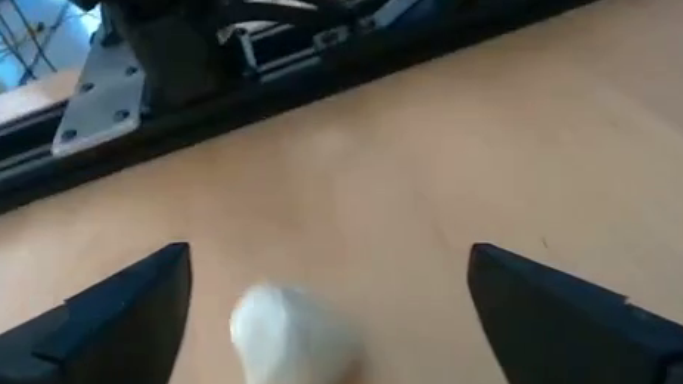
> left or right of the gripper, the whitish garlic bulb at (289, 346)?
Left.
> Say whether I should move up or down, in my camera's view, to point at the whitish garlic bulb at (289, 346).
Down.
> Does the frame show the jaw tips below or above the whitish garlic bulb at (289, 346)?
Above.
